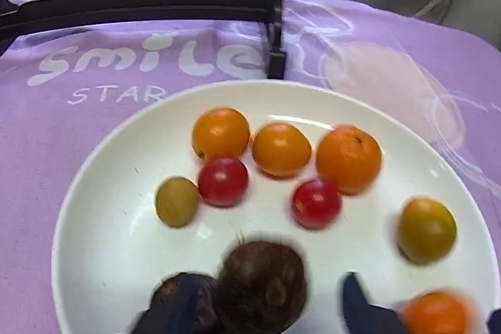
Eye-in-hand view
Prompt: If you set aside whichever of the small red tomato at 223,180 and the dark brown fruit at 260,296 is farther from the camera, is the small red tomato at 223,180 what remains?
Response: no

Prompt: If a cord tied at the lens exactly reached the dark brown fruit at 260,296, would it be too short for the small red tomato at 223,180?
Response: yes

